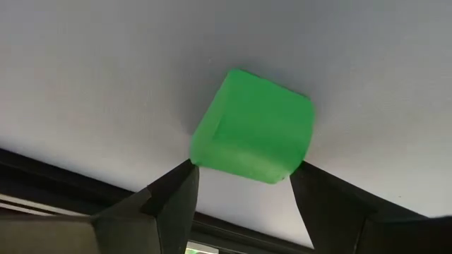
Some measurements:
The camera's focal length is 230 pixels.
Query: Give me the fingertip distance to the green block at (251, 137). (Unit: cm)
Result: 3.8 cm
